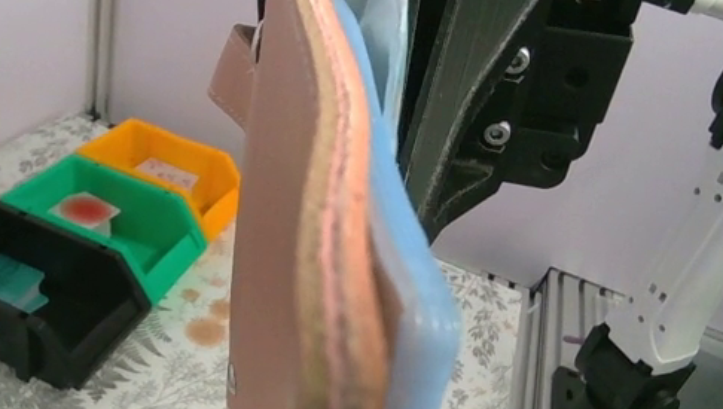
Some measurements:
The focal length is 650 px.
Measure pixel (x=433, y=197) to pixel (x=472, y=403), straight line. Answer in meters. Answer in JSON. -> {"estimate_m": 0.583}
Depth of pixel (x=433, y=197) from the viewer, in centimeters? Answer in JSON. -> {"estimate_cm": 13.0}
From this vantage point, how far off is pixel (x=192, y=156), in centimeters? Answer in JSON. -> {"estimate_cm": 80.0}
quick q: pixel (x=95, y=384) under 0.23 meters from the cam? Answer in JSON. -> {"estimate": false}
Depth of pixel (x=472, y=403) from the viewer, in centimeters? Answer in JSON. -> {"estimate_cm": 66.4}
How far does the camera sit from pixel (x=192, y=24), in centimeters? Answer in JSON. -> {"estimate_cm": 90.6}
